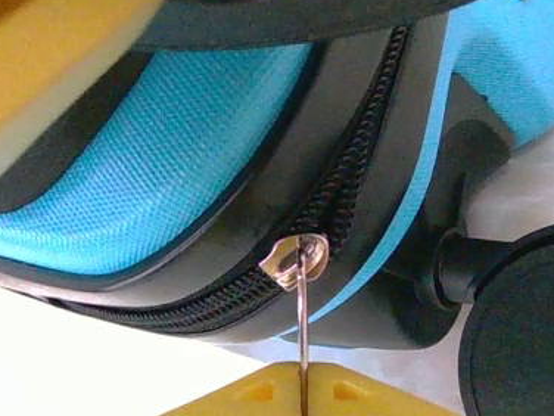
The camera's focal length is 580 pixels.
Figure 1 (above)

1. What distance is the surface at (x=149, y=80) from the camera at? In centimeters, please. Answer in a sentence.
From the lens, the surface at (x=149, y=80) is about 9.3 centimeters away.
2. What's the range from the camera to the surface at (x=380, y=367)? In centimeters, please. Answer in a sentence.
In this image, the depth of the surface at (x=380, y=367) is roughly 20.1 centimeters.
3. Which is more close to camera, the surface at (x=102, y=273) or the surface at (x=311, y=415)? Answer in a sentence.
Out of the surface at (x=102, y=273) and the surface at (x=311, y=415), closest to the camera is the surface at (x=311, y=415).
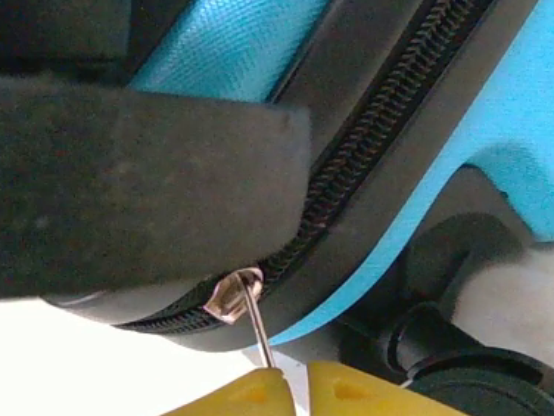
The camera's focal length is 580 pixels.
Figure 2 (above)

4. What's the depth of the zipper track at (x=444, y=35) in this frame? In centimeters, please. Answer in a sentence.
Looking through the camera, the zipper track at (x=444, y=35) is about 11.2 centimeters away.
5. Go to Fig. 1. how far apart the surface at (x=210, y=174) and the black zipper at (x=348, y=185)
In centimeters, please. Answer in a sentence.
Between the surface at (x=210, y=174) and the black zipper at (x=348, y=185), the distance is 2.8 centimeters.
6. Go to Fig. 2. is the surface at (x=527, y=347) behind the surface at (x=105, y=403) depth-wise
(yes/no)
no
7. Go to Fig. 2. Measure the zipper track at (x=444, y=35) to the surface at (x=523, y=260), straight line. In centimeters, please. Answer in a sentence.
Measured in 3D, the distance from the zipper track at (x=444, y=35) to the surface at (x=523, y=260) is 10.8 centimeters.
